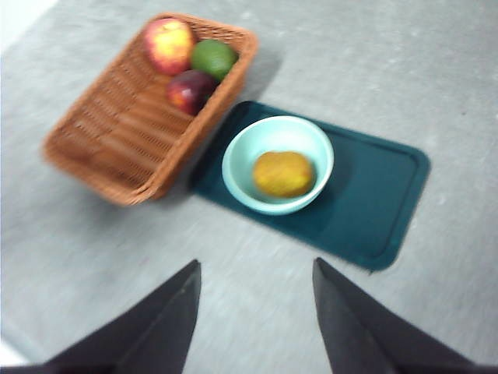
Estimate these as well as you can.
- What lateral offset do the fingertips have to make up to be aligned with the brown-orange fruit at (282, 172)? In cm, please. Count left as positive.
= -3.1
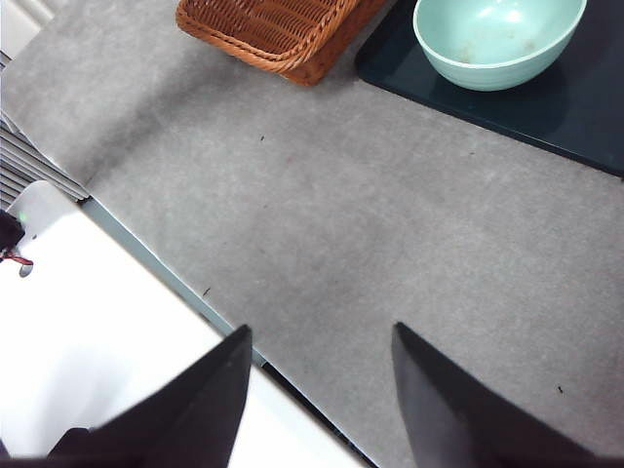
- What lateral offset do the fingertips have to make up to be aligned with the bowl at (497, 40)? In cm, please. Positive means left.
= -15.2
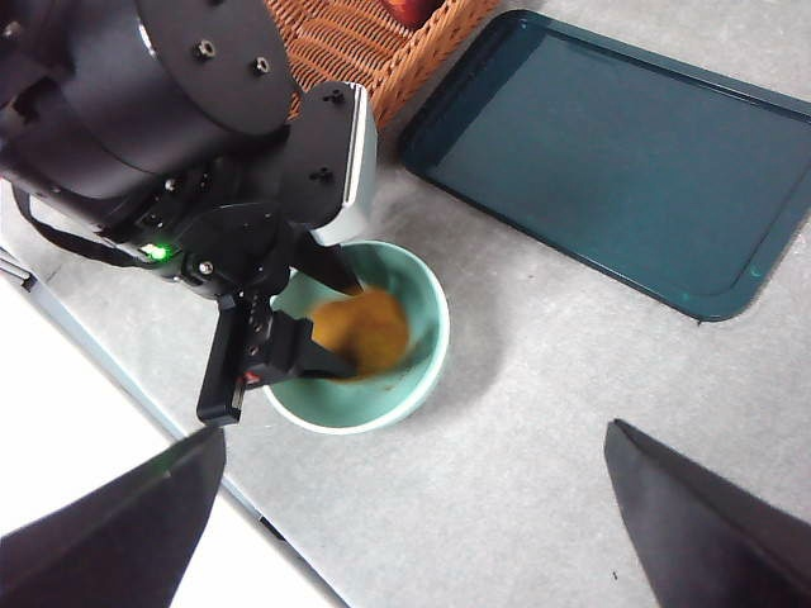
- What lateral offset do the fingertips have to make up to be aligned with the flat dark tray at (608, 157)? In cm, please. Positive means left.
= -13.2
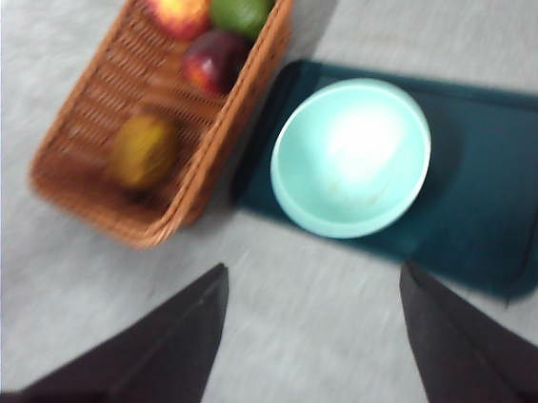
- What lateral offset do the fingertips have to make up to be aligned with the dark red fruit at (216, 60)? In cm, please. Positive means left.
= +8.8
